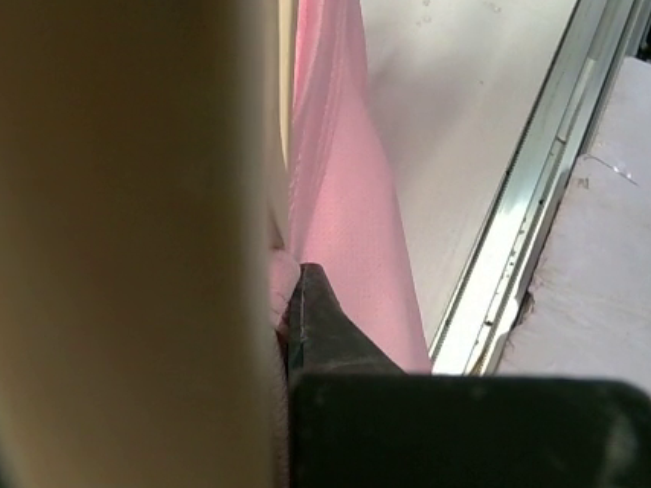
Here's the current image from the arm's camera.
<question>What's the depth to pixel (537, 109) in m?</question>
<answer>0.446</answer>
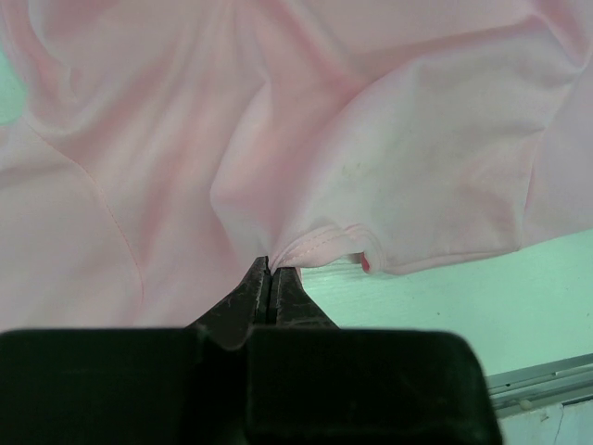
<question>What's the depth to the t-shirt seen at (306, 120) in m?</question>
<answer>0.253</answer>
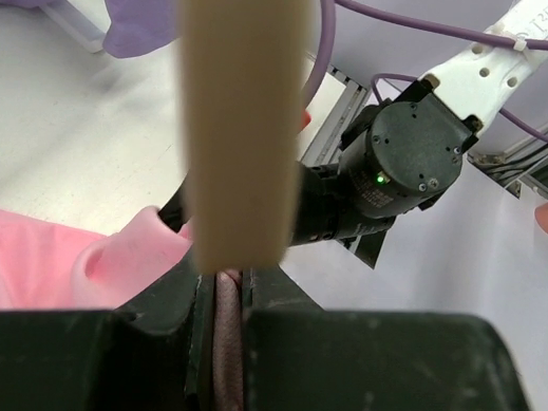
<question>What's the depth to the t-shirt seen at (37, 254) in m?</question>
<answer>0.410</answer>
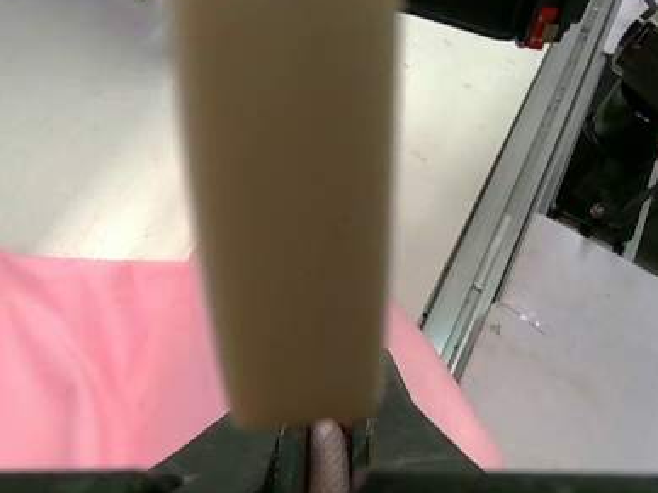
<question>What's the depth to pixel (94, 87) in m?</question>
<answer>0.534</answer>
